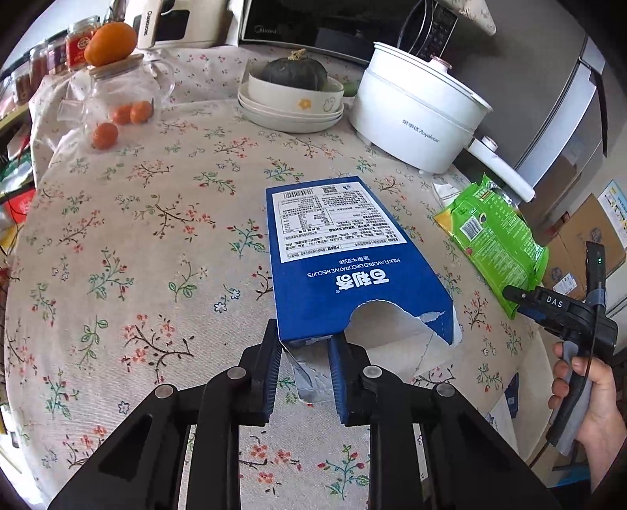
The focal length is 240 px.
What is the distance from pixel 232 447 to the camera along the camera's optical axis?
4.4 cm

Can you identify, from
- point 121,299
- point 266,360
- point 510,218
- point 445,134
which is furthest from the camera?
point 445,134

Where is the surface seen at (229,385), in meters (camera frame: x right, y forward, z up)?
(-0.027, 0.066, -0.042)

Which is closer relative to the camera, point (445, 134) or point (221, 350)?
point (221, 350)

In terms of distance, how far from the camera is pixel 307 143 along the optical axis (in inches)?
12.20

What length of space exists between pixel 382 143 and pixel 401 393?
35.8cm

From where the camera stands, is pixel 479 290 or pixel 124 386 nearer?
pixel 124 386

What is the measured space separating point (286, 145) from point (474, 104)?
0.914ft

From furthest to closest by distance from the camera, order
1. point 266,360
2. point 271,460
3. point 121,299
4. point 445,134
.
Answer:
point 445,134 > point 121,299 > point 271,460 > point 266,360

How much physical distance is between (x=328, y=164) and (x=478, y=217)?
0.213 m

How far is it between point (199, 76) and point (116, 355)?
0.472 meters

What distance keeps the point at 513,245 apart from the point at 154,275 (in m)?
0.406

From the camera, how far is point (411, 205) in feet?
0.958

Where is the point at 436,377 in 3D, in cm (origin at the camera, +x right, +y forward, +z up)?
(10.3, 16.4, -10.0)

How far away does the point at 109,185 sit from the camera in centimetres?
18.4

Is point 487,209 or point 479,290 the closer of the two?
point 479,290

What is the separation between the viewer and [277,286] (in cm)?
11.9

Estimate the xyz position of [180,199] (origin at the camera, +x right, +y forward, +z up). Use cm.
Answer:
(-12.5, 19.9, 5.3)

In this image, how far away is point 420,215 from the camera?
285 mm

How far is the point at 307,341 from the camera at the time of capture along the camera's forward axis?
0.101m

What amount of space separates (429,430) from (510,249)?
30.8 centimetres

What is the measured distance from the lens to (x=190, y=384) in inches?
4.71

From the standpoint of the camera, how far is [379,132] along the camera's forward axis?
32.8 cm
